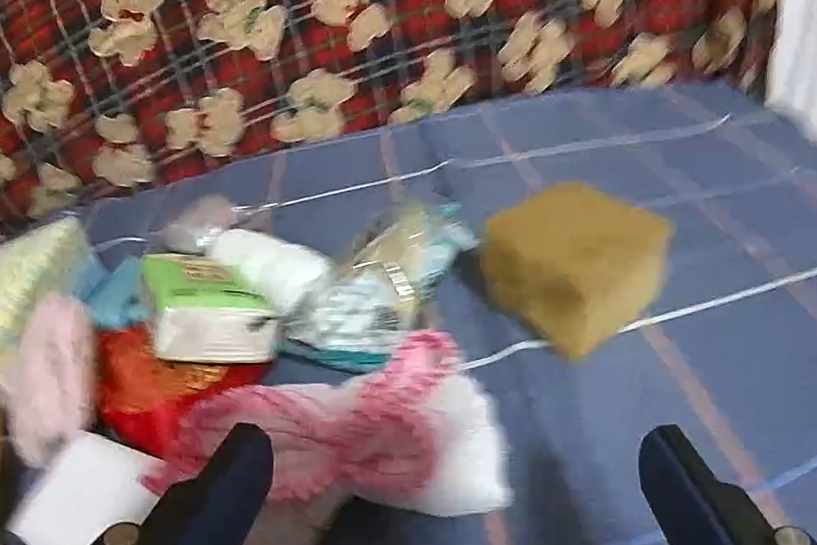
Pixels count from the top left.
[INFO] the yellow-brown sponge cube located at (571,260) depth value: 7.5 in
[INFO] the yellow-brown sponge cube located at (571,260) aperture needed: 2.9 in
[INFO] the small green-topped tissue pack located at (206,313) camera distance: 7.1 in
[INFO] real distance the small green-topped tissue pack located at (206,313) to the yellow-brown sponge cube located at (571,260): 5.5 in
